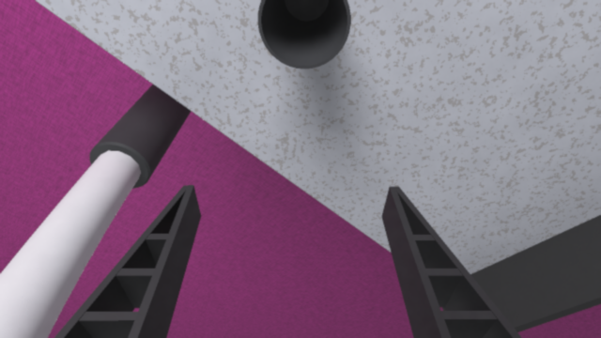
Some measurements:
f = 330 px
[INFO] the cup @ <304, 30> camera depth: 0.362 meters
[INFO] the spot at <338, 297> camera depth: 2.254 meters
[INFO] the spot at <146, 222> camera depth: 1.861 meters
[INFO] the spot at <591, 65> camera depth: 0.406 meters
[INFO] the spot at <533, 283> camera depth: 0.576 meters
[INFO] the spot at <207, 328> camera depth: 2.584 meters
